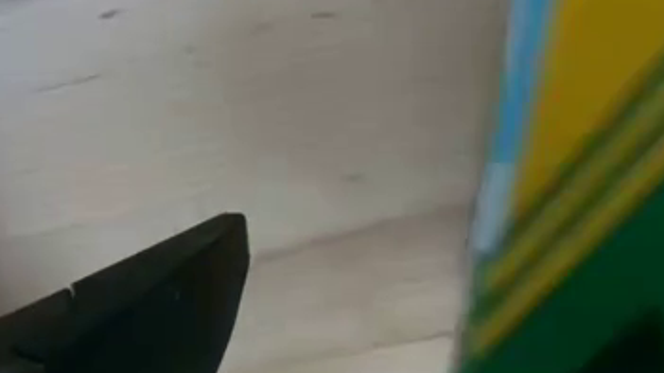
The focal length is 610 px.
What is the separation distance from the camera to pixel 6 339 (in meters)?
0.071

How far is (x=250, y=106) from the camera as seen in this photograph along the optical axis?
126 mm

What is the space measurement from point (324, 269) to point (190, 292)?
2.05 inches

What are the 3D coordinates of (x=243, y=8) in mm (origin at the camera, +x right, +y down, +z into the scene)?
(-17, -34, 118)

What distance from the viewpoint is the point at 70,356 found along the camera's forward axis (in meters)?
0.068

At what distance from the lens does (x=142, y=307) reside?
81 millimetres

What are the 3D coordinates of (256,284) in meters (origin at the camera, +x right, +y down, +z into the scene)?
(-0.017, 0.022, 0.145)

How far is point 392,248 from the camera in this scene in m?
0.134

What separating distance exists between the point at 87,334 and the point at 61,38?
0.254ft

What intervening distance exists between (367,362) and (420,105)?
0.213 feet

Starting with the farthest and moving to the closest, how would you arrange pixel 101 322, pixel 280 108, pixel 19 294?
pixel 19 294 > pixel 280 108 > pixel 101 322

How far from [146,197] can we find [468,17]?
0.079 meters

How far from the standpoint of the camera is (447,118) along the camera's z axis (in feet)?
0.394

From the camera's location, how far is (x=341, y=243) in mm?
136

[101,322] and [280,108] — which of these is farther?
[280,108]

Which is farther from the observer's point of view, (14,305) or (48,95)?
(14,305)

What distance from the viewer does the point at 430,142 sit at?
123mm

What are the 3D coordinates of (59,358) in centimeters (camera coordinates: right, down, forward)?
(-2.7, 1.7, 6.7)

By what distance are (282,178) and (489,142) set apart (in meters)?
0.044

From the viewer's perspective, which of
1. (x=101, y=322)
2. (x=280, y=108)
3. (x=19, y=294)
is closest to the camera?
(x=101, y=322)

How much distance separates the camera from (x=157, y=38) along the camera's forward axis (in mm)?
124

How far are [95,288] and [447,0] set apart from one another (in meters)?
0.075

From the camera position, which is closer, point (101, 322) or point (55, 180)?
point (101, 322)
